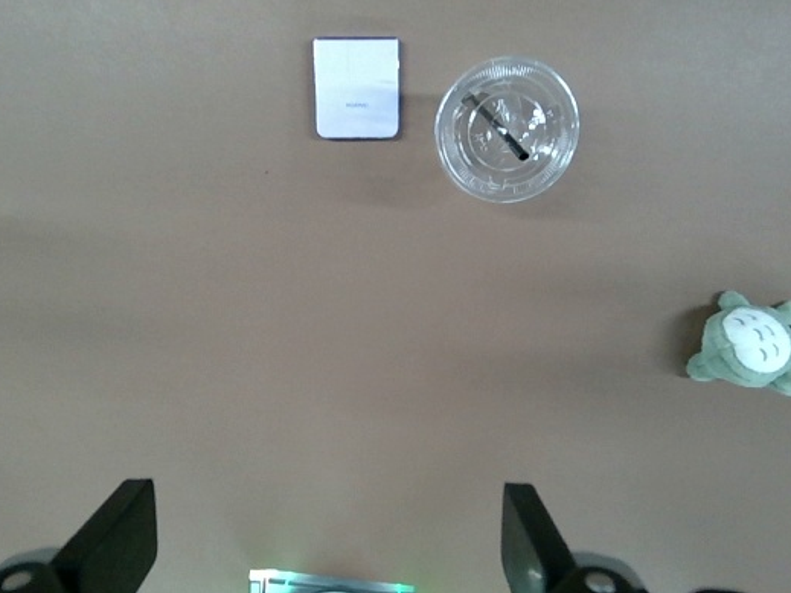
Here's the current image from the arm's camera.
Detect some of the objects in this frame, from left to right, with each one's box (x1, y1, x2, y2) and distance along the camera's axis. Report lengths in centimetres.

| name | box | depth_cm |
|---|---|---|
| white device | [312, 37, 399, 139] | 52.7 |
| clear glass bowl | [434, 56, 579, 203] | 40.8 |

